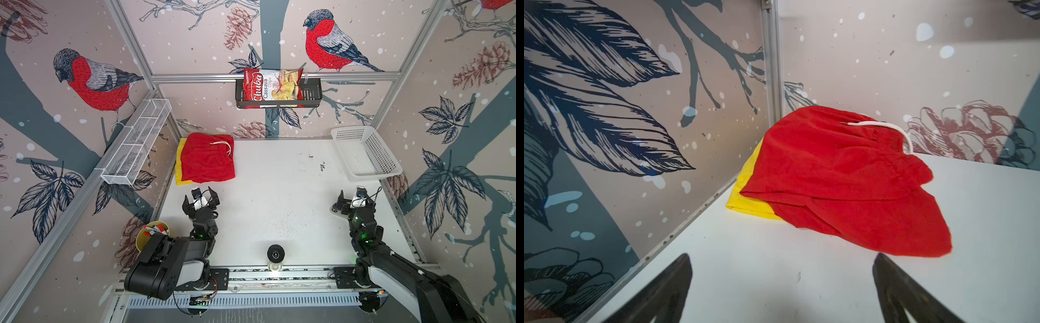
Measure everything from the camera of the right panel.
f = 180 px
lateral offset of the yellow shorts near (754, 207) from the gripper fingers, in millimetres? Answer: Left 40 mm
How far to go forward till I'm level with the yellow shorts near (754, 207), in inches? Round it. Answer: 7 in
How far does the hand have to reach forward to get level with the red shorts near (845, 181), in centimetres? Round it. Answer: 15 cm
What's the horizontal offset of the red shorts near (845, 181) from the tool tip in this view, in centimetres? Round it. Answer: Right 9 cm
